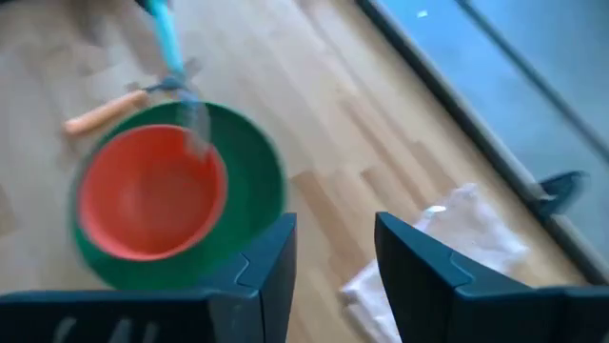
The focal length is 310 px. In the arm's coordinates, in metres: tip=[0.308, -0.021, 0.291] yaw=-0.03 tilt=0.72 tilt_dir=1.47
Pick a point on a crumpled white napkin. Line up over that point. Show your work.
Crumpled white napkin: pixel (478, 232)
Where the gripper would land: (304, 272)
Gap right in the picture ~ 0.243 m
Gap up in the picture ~ 0.054 m
Picture right, in the arm's axes = (cos(yaw), sin(yaw)) = (cos(-0.03), sin(-0.03)) = (1.000, -0.030)
Picture up, in the arm's axes = (-sin(yaw), cos(yaw)) = (0.030, 1.000)
Move = gap right * picture right + gap up * picture up = 0.243 * (1.000, -0.030) + 0.054 * (0.030, 1.000) = (0.245, 0.047) m
Target = tip + move = (0.308, -0.021) + (0.245, 0.047) = (0.553, 0.026) m
Length of the move = sqrt(0.245**2 + 0.047**2) = 0.249 m
Already lined up (within 0.02 m)? 0.249 >= 0.02, so no
